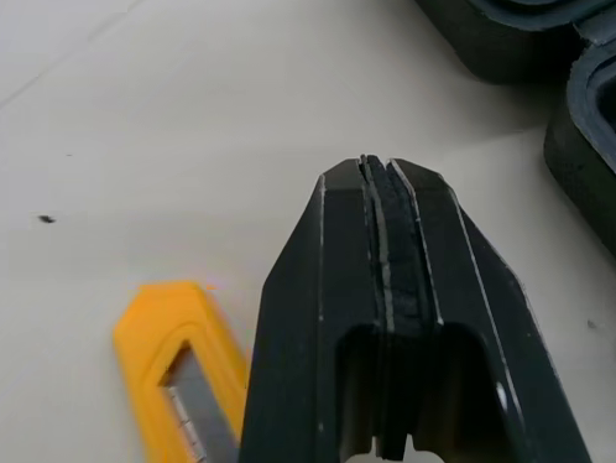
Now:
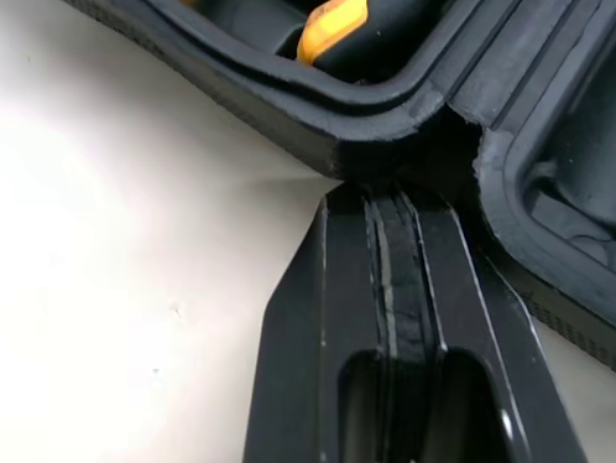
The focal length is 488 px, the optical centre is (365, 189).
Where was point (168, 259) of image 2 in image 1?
hidden
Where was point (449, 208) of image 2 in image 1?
on the gripper
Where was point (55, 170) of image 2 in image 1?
hidden
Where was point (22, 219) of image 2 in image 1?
hidden
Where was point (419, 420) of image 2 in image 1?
on the gripper
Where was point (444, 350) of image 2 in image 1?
on the gripper
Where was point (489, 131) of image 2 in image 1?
moved
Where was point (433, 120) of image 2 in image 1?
on the gripper
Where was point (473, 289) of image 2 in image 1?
on the gripper
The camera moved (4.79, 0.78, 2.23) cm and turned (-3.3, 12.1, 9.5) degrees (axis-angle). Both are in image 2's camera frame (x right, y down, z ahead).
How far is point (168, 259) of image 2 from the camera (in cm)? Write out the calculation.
Match in image 1: hidden, so can't triangulate
Depth: about 9.8 cm
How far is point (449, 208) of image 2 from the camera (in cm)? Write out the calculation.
Match in image 1: it moves with the camera, so can't triangulate
Depth: about 7.5 cm
